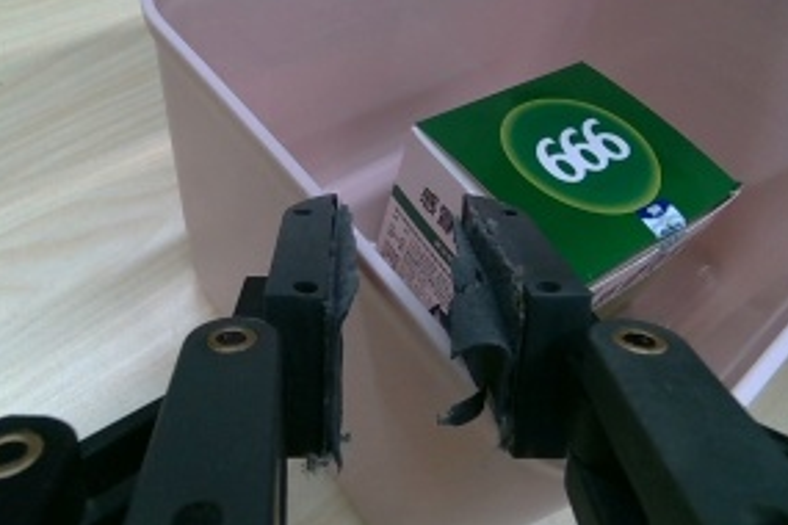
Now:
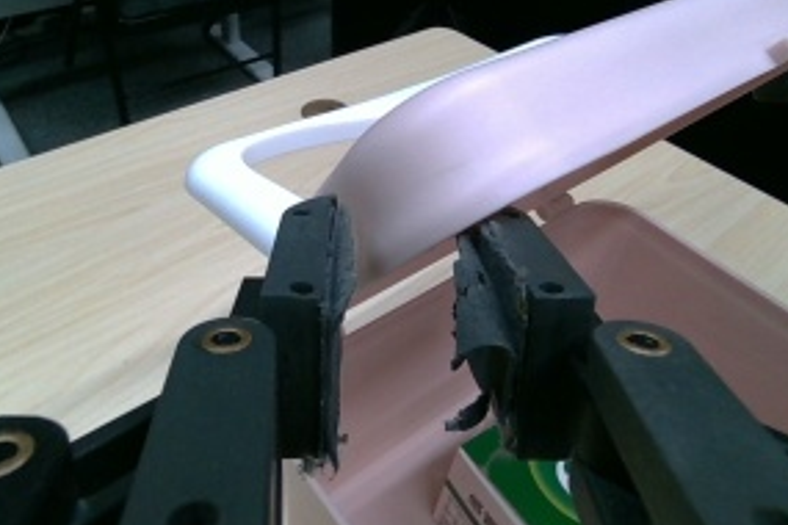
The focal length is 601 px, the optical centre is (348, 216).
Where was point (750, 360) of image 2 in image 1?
[778, 52]
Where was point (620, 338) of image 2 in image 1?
on the gripper
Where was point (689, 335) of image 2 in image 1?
[702, 35]
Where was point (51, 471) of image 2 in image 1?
on the gripper
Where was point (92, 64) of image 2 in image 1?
out of view
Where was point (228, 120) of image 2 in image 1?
out of view
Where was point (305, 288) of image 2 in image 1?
on the gripper
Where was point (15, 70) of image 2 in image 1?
out of view
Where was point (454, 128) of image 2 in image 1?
out of view
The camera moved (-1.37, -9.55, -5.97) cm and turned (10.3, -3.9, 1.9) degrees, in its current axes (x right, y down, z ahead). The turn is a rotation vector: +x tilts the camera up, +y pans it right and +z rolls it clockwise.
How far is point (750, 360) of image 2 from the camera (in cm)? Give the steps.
Match in image 1: (778, 52)
Lens distortion: small
Without the rotation = (778, 52) rotated by (-10.3, 3.9, -1.9) degrees = (822, 143)
Parallax in y = 143 - 360 = -217 px
Pixels from centre = 143 - 216 = -73 px
Depth = (focal length * move down - pixels from centre * move ahead) / parallax = (601 * (-9.55) - (-73) * (-5.97)) / (-217) = (-5739.55 - 435.81) / (-217) = -6175.36 / (-217) = 28.5 cm
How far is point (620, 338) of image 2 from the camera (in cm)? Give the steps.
Match in image 1: it moves with the camera, so can't triangulate
Depth by eye: about 7.1 cm
